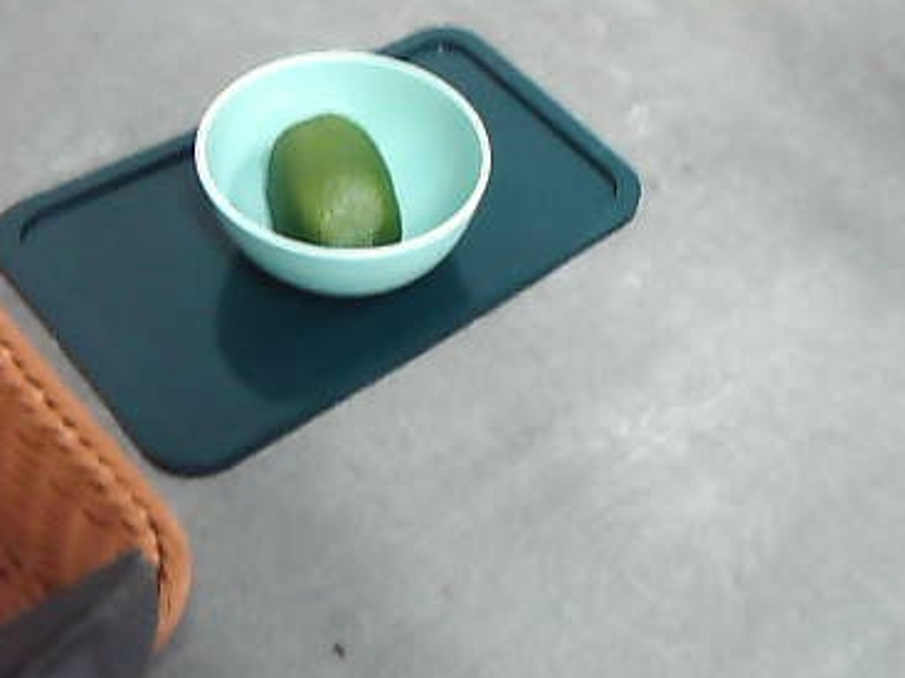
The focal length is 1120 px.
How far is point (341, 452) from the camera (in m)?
0.447
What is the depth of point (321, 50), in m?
0.598
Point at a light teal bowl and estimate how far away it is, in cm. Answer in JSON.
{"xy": [240, 124], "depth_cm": 49.1}
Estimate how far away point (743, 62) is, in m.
0.637
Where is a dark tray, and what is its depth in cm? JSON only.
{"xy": [533, 161], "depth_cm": 56.1}
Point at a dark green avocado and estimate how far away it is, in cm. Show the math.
Pixel: (331, 183)
Edges: (267, 194), (391, 173)
Apparent size = sqrt((391 - 267)^2 + (194 - 173)^2) = 126 px
True size ≈ 5.3 cm
Depth = focal length * true size / apparent size = 1120 * 5.3 / 126 = 47.1 cm
